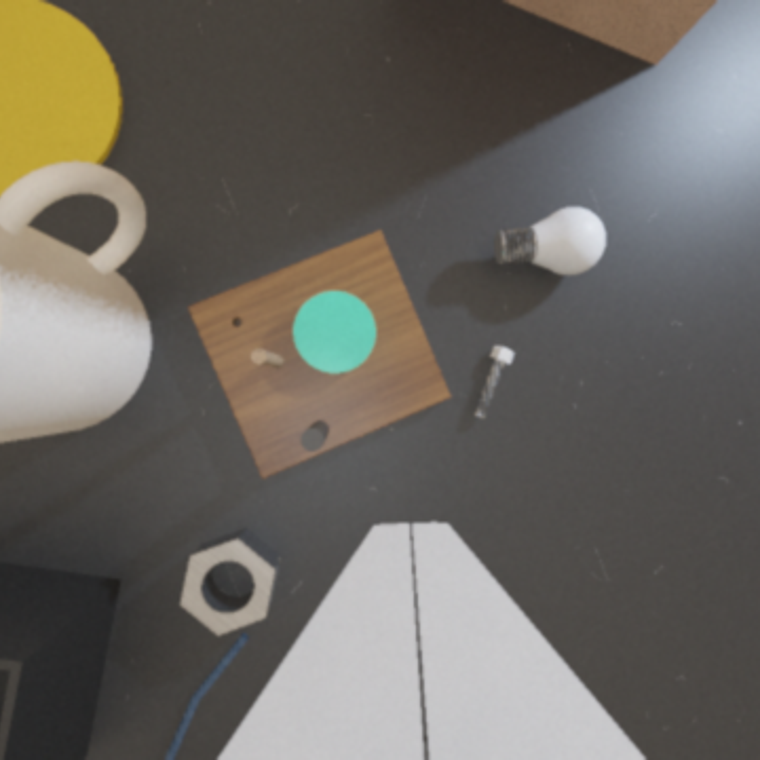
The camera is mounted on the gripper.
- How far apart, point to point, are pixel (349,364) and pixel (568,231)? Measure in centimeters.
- 12.1 centimetres
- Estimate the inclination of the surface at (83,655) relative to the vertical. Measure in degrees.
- 0 deg
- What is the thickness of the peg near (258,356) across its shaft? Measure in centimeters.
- 0.6 centimetres
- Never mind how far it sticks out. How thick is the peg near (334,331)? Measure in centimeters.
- 3.8 centimetres
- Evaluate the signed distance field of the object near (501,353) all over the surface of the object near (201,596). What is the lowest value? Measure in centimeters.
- 12.0 centimetres
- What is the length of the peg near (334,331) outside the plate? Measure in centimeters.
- 1.0 centimetres
